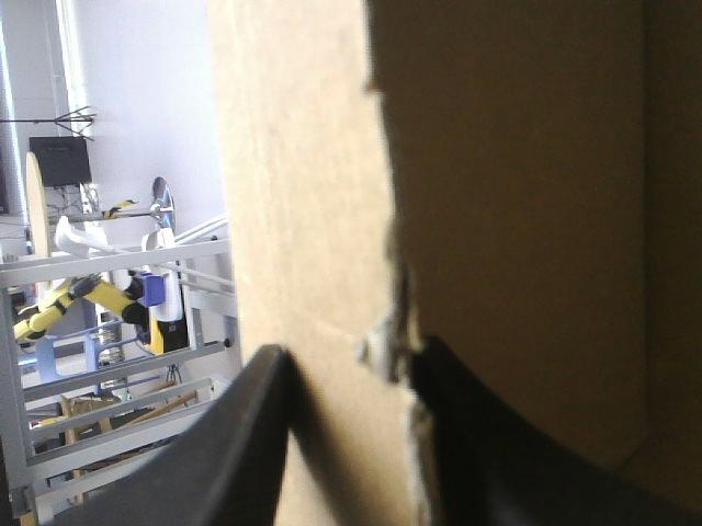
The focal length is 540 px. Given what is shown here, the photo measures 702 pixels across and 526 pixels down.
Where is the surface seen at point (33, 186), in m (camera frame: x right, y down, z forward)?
(-2.230, -0.352, 3.901)

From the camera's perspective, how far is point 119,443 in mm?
2031

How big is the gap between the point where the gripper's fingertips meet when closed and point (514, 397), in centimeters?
4.7

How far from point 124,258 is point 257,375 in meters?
2.316

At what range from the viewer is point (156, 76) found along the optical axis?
3.886 meters

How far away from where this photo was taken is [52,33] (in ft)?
16.738

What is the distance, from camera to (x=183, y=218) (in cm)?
380.8

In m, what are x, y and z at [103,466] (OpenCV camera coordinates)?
(-1.012, 0.961, 2.282)

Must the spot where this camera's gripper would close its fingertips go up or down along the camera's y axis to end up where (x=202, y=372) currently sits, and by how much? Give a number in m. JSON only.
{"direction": "down", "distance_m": 0.904}

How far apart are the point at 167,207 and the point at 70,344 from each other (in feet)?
5.086

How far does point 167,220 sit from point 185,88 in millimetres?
1006

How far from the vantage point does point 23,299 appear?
429.5cm

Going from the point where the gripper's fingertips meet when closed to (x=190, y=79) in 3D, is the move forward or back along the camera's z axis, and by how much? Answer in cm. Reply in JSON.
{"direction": "forward", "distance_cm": 335.4}

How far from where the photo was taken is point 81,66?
5.140m

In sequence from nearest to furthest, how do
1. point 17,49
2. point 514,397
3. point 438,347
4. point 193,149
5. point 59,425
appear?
1. point 438,347
2. point 514,397
3. point 59,425
4. point 193,149
5. point 17,49

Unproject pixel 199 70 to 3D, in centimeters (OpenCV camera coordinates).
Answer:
(-91.0, -102.3, 336.3)

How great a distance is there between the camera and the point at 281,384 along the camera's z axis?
10.0 centimetres

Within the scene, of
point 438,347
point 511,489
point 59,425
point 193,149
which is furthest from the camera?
point 193,149

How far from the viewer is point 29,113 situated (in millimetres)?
4962

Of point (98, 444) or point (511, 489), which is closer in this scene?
point (511, 489)

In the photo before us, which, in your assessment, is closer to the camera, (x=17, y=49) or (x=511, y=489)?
(x=511, y=489)

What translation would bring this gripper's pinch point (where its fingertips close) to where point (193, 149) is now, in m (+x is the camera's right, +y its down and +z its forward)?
(-1.000, -0.597, 3.424)

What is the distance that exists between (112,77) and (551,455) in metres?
5.156

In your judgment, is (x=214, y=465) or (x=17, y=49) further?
(x=17, y=49)

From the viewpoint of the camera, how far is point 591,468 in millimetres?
69

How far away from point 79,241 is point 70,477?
1129mm
